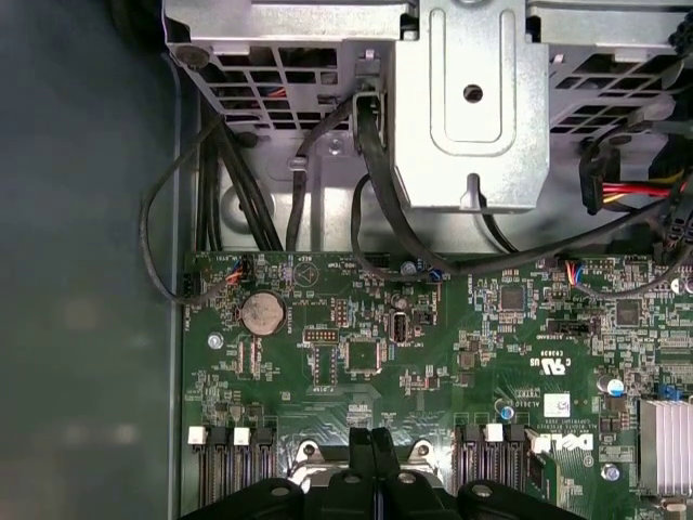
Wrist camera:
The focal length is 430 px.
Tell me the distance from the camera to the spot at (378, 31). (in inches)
5.3
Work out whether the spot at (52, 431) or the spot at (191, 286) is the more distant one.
spot at (191, 286)
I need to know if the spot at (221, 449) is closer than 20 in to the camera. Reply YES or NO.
YES
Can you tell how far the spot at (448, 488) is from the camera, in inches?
8.1
